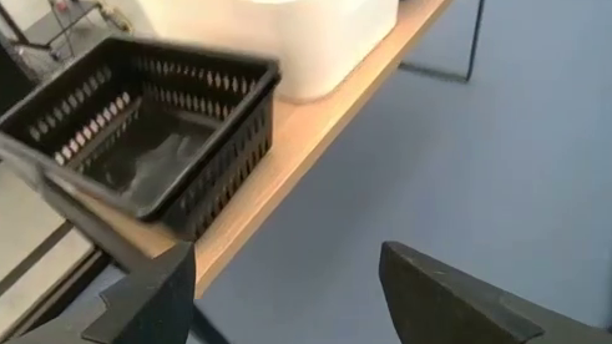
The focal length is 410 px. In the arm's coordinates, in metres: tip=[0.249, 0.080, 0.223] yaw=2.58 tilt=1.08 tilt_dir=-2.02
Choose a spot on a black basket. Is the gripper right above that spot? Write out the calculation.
Black basket: at (143, 129)
Where the gripper would land: below the picture
Offset right in the picture ≈ -0.114 m
Offset up in the picture ≈ 0.175 m
Picture right, in the arm's axes = (cos(yaw), sin(yaw)) = (cos(2.58), sin(2.58)) = (-0.846, 0.533)
Picture up, in the arm's axes = (-sin(yaw), cos(yaw)) = (-0.533, -0.846)
Move = offset right × picture right + offset up × picture up = -0.114 × (-0.846, 0.533) + 0.175 × (-0.533, -0.846) = (0.003, -0.209) m
Goal = tip + move = (0.249, 0.080) + (0.003, -0.209) = (0.252, -0.129) m
Distance to move = √(0.003² + (-0.209)²) = 0.209 m
Lined up (within 0.02 m)? 0.209 ≥ 0.02, so no
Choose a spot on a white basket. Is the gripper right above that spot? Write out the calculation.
White basket: at (315, 23)
Where the gripper would land: below the picture
Offset right in the picture ≈ 0.021 m
Offset up in the picture ≈ 0.169 m
Picture right, in the arm's axes = (cos(yaw), sin(yaw)) = (cos(2.58), sin(2.58)) = (-0.846, 0.533)
Picture up, in the arm's axes = (-sin(yaw), cos(yaw)) = (-0.533, -0.846)
Move = offset right × picture right + offset up × picture up = 0.021 × (-0.846, 0.533) + 0.169 × (-0.533, -0.846) = (-0.108, -0.132) m
Goal = tip + move = (0.249, 0.080) + (-0.108, -0.132) = (0.141, -0.052) m
Distance to move = √((-0.108)² + (-0.132)²) = 0.171 m
Lined up (within 0.02 m)? 0.171 ≥ 0.02, so no
